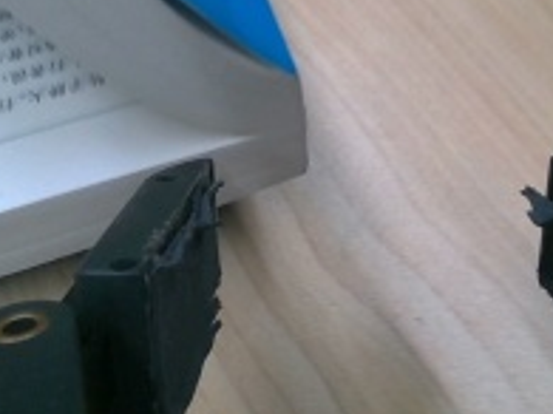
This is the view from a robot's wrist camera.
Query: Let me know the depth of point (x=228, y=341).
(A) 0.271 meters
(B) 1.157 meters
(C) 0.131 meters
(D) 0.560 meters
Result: (C) 0.131 meters
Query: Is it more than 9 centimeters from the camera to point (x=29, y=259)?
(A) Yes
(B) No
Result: (A) Yes
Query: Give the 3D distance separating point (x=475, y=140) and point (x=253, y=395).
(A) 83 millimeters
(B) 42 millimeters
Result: (A) 83 millimeters
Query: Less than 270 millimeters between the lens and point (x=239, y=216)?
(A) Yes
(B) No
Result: (A) Yes
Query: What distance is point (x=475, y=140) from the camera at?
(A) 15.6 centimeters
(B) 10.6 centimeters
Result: (A) 15.6 centimeters
